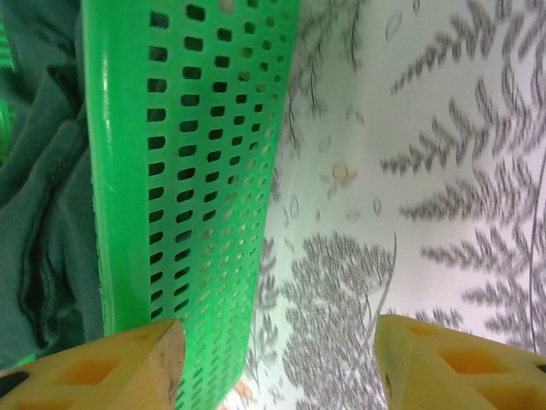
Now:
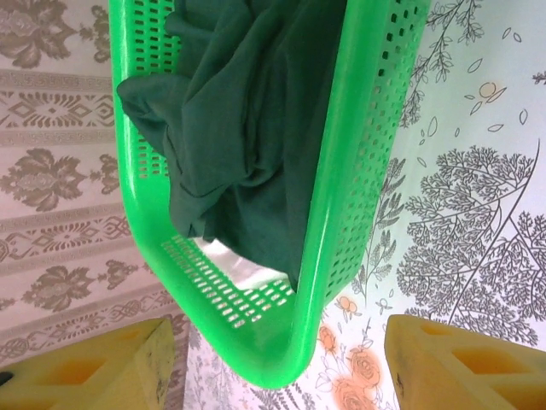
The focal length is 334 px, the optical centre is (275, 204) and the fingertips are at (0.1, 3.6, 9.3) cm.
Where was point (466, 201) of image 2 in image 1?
[336, 291]
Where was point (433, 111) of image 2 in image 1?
[292, 190]
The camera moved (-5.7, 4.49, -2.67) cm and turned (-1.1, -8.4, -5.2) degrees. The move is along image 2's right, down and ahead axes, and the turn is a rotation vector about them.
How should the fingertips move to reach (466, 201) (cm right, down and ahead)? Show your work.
Match in image 1: (336, 291)
Lens distortion: small
With the camera's turn undone = (336, 291) rotated by (1.1, 8.4, 5.2) degrees = (380, 295)
Shift in y = 295 - 201 = 94 px
Pixels from centre = 295 - 204 = 91 px
Depth = (focal length · move down - pixels from centre · move ahead) / shift = (334 · 4.49 - 91 · (-2.67)) / 94 = (1499.66 - (-242.97)) / 94 = 1742.63 / 94 = 18.5 cm
Right of the camera = (x - centre x) · depth / focal length = (466 - 275) · 18.5 / 334 = 10.6 cm
Down from the camera = (y - centre y) · depth / focal length = (201 - 204) · 18.5 / 334 = -0.2 cm
Offset = (right, down, depth) - fingertips = (10.6, -0.2, 18.5) - (0.1, 3.6, 9.3) = (10.5, -3.8, 9.2) cm
Is that point where the fingertips would close? no
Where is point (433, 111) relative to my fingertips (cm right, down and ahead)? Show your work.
Match in image 1: (292, 190)
Lens distortion: small
With the camera's turn undone = (292, 190) rotated by (1.1, 8.4, 5.2) degrees = (343, 187)
Shift in x = 343 - 433 = -90 px
Pixels from centre = 343 - 275 = 68 px
Depth = (focal length · move right - pixels from centre · move ahead) / shift = (334 · (-5.7) - 68 · (-2.67)) / (-90) = (-1903.8 - (-181.56)) / (-90) = -1722.24 / (-90) = 19.1 cm
Right of the camera = (x - centre x) · depth / focal length = (433 - 275) · 19.1 / 334 = 9.0 cm
Down from the camera = (y - centre y) · depth / focal length = (111 - 204) · 19.1 / 334 = -5.3 cm
Offset = (right, down, depth) - fingertips = (9.0, -5.3, 19.1) - (0.1, 3.6, 9.3) = (8.9, -8.9, 9.8) cm
Is that point where the fingertips would close? no
